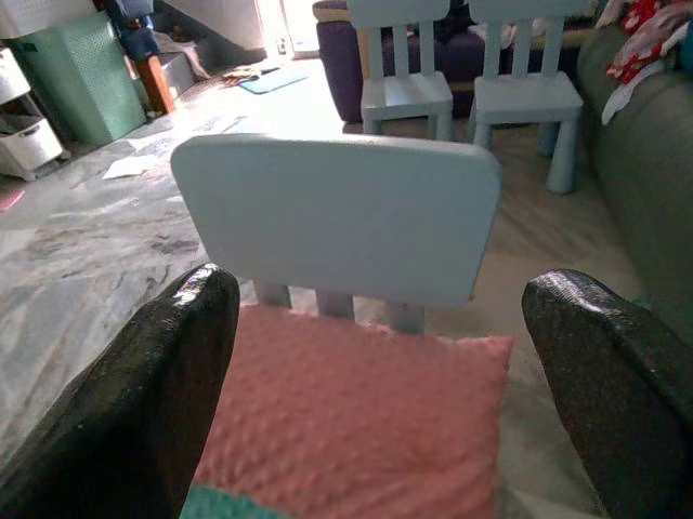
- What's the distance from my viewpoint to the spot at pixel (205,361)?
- 3.1 inches
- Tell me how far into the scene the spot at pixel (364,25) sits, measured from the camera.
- 58.2 inches
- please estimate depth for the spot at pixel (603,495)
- 3.0 inches
